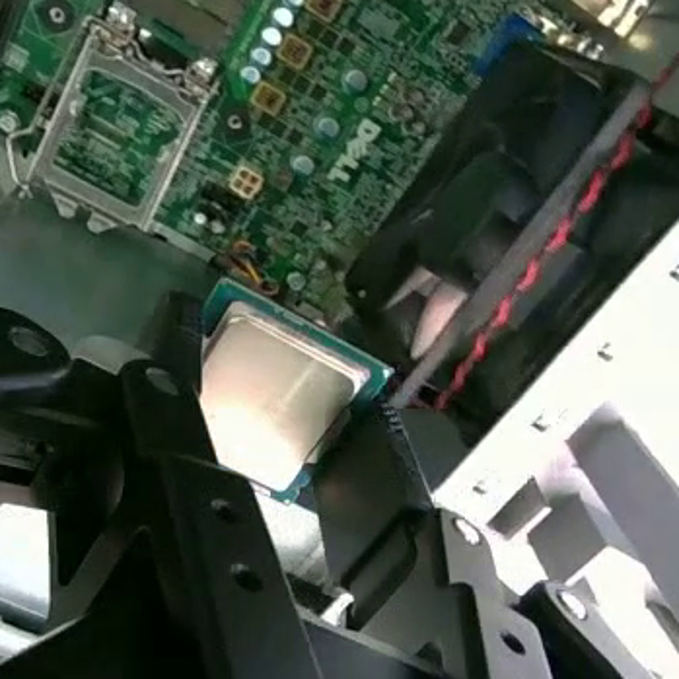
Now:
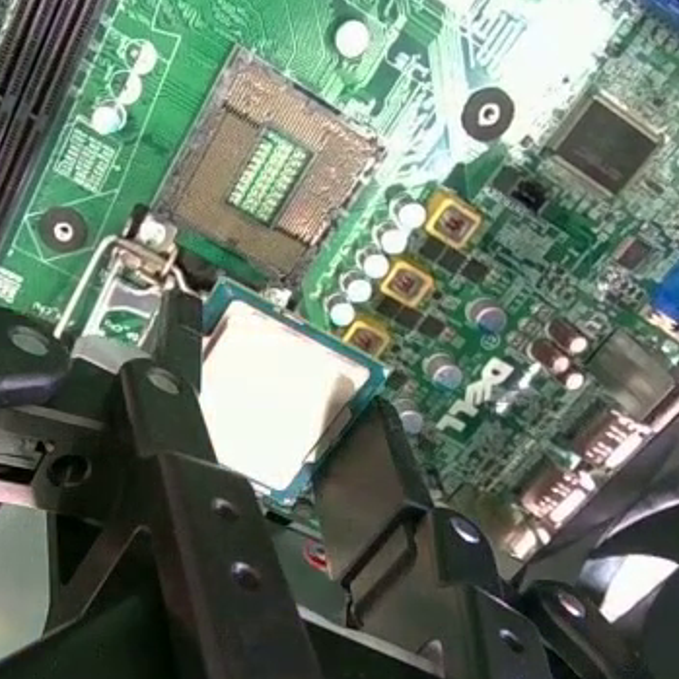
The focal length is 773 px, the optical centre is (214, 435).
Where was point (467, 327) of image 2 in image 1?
[344, 93]
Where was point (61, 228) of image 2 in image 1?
[55, 12]
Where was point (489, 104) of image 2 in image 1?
out of view
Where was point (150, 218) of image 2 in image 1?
[117, 3]
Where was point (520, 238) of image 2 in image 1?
[375, 20]
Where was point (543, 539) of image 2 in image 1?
hidden
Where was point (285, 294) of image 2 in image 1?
[211, 65]
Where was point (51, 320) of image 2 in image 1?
[48, 86]
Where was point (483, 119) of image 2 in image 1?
out of view
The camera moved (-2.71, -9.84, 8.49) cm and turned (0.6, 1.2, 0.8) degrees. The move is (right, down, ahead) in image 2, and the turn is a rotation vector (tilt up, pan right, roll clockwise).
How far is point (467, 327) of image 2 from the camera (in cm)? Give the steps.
Same point in image 1: (344, 93)
Lens distortion: small
Corrected for the turn = (344, 93) rotated by (-0.6, -1.2, -0.8) degrees = (322, 102)
Shift in y = 102 - 327 = -225 px
Pixels from centre = 102 - 435 = -333 px
Depth = (focal length * move down - pixels from centre * move ahead) / shift = (773 * (-9.84) - (-333) * 8.49) / (-225) = (-7606.32 - (-2827.17)) / (-225) = -4779.15 / (-225) = 21.2 cm
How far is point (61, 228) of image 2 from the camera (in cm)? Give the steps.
Same point in image 1: (55, 12)
Lens distortion: small
Corrected for the turn = (55, 12) rotated by (-0.6, -1.2, -0.8) degrees = (33, 23)
Shift in y = 23 - 228 = -205 px
Pixels from centre = 23 - 435 = -412 px
Depth = (focal length * move down - pixels from centre * move ahead) / shift = (773 * (-9.84) - (-412) * 8.49) / (-205) = (-7606.32 - (-3497.88)) / (-205) = -4108.44 / (-205) = 20.0 cm
